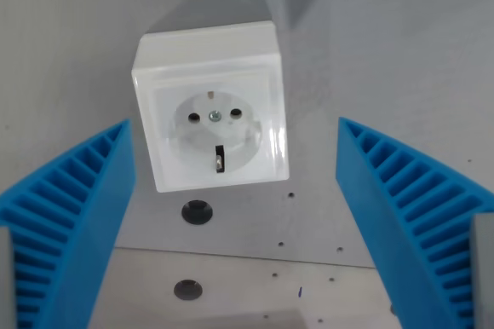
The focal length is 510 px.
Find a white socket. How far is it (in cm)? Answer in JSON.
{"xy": [209, 85], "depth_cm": 20.6}
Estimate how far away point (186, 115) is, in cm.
22.7
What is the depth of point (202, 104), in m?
0.226
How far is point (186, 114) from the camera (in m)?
0.227
